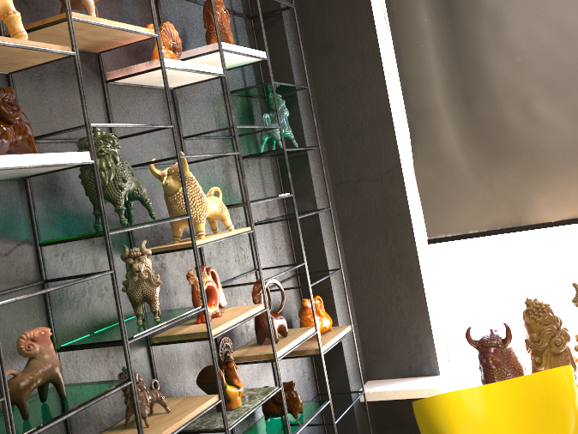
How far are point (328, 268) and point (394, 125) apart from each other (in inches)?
35.2

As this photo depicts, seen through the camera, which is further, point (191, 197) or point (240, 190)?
point (240, 190)

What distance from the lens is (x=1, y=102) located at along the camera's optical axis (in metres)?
2.09

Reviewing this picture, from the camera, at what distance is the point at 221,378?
9.70 ft

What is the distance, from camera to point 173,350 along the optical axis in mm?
3051

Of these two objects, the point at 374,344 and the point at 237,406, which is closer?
the point at 237,406

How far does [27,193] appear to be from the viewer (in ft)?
7.92

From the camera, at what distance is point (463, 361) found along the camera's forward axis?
456 centimetres

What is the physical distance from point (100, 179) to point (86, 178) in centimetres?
7

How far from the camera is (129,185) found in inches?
101

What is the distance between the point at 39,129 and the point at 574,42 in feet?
9.08

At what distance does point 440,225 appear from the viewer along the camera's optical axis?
4264mm

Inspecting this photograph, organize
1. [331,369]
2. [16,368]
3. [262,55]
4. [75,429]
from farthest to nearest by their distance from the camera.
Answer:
[331,369] > [262,55] > [75,429] > [16,368]

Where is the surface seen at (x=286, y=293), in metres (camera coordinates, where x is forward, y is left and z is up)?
(4.11, 0.01, -0.41)

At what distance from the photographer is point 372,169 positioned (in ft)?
14.4

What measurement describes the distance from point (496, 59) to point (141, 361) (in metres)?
2.45

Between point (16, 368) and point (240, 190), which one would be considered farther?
point (240, 190)

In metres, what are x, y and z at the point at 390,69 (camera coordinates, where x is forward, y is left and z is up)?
(4.43, -0.60, 0.88)

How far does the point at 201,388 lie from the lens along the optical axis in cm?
300

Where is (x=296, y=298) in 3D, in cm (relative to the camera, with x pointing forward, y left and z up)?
(422, -4, -45)

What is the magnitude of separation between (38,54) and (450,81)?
257 cm

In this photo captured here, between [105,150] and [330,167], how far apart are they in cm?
219

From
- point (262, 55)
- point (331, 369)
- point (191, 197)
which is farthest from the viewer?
point (331, 369)
